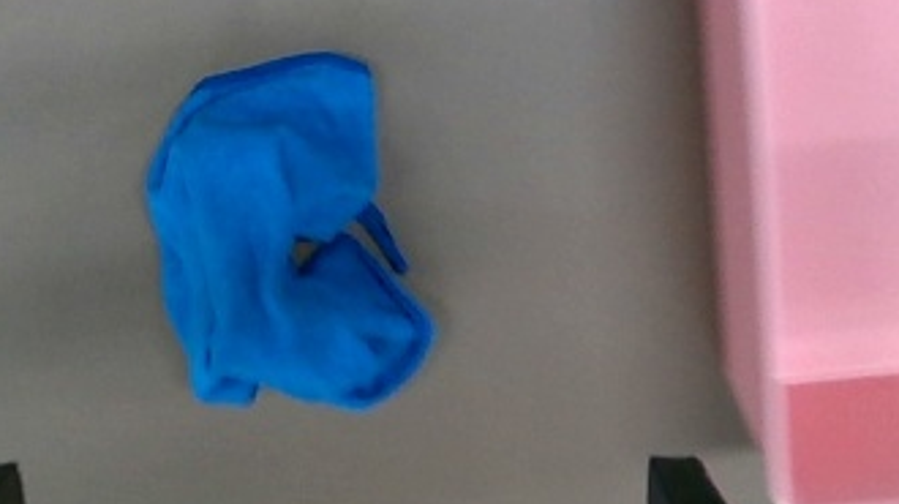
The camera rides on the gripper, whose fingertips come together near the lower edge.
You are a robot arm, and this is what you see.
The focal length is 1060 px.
Measured sideways from the fingers, the position of the cloth located at x=281, y=303 is forty millimetres to the left.
From the lens, the cloth located at x=281, y=303 is about four hundred fifty millimetres away.
